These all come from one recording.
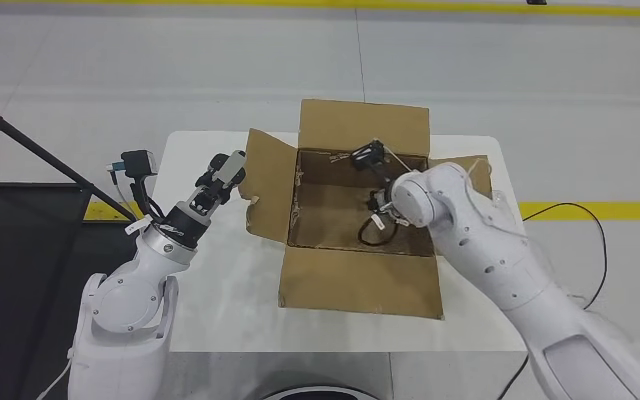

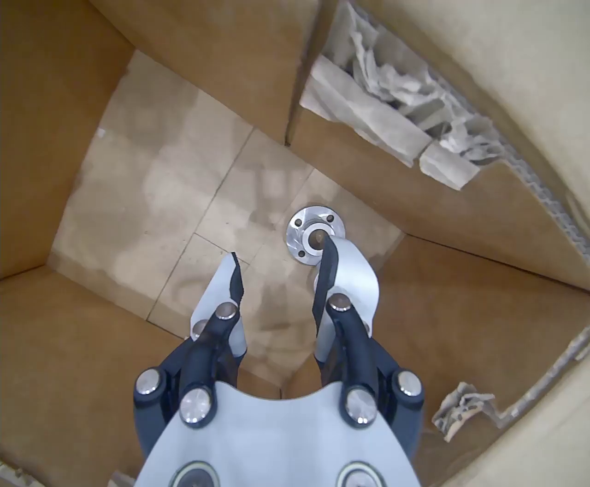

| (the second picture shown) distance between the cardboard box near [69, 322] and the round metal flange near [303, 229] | 22 cm. |
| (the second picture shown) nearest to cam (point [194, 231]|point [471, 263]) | Point [471, 263]. |
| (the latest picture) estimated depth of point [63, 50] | 12 cm. |
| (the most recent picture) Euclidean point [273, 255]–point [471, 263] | 16 cm. |
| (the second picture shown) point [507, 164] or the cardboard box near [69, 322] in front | Point [507, 164]. |
